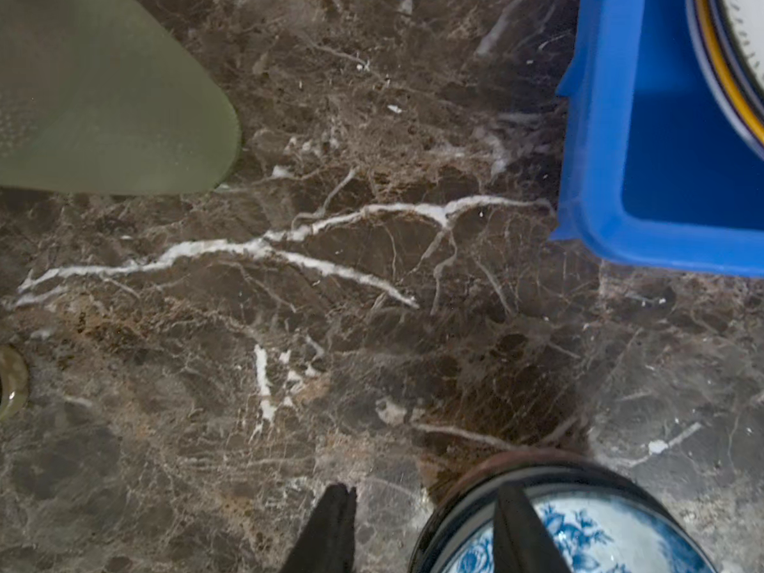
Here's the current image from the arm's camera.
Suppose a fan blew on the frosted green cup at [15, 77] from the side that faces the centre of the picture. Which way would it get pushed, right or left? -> left
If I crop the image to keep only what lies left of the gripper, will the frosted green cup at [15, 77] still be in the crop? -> yes
